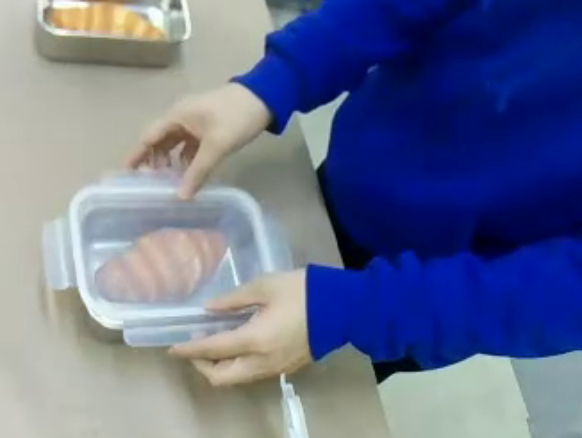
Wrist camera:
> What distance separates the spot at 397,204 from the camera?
67.5 cm
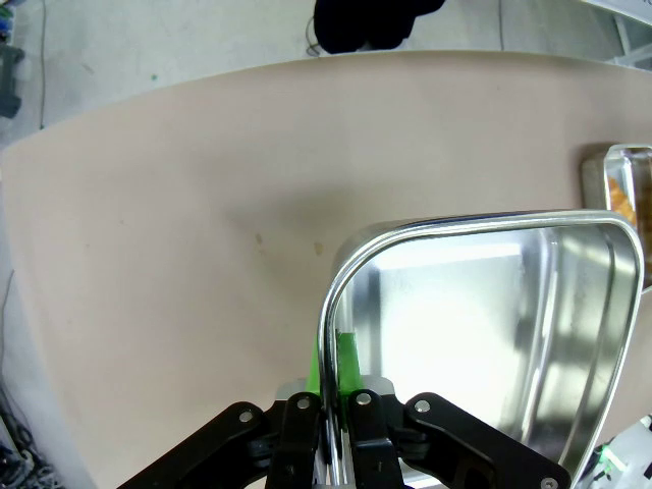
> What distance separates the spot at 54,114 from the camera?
114.3 cm
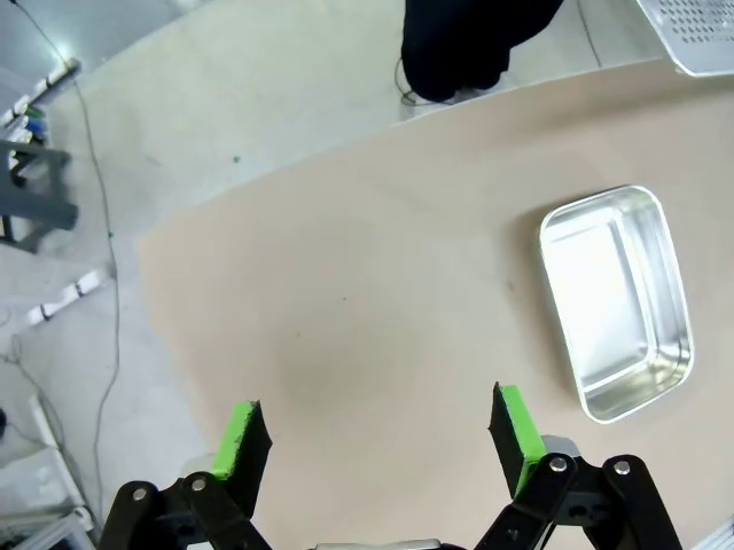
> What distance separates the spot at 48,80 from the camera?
131.3 cm
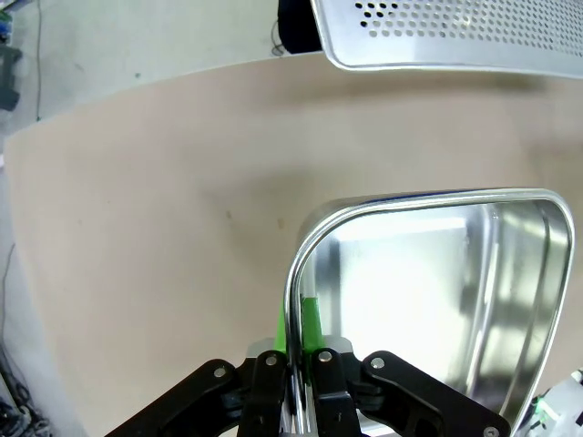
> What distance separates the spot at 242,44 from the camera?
119.9 cm
